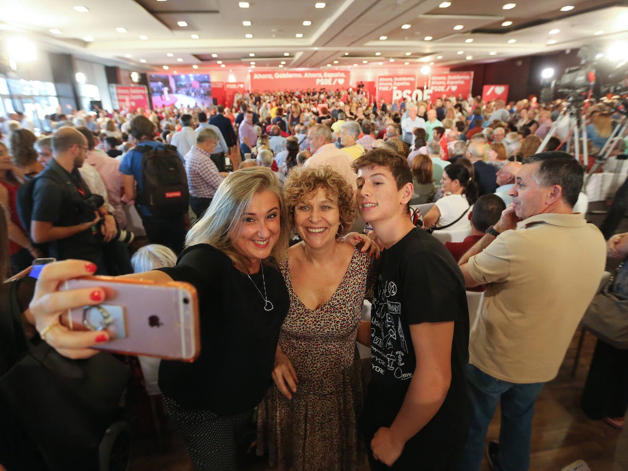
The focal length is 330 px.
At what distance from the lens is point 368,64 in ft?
59.2

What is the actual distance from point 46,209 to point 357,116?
408 inches

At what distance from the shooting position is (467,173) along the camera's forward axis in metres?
2.91

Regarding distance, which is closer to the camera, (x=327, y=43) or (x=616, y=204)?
(x=616, y=204)

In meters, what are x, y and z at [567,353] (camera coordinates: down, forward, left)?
(0.98, 2.77, -2.09)

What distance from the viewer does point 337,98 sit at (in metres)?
14.0

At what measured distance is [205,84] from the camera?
648 inches

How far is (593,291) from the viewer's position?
1393mm

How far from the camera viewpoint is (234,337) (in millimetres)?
1050

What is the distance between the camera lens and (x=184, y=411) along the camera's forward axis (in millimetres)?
1170

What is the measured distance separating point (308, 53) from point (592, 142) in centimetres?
1058

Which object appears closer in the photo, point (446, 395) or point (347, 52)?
point (446, 395)

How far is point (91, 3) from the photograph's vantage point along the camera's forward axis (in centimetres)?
624

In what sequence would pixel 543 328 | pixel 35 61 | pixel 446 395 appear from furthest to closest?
pixel 35 61, pixel 543 328, pixel 446 395

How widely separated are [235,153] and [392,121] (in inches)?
163

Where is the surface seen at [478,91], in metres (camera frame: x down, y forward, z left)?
(-8.49, 19.66, -9.66)

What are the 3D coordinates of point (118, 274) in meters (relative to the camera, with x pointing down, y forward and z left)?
(0.37, 3.15, 1.89)

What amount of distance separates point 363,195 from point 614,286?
1.71 metres

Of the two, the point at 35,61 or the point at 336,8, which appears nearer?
the point at 336,8

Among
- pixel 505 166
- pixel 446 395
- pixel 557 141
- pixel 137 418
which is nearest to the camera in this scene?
pixel 446 395

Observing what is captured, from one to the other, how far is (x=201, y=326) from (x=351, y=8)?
7675 mm

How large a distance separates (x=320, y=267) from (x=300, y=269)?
0.08m

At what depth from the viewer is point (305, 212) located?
4.33ft
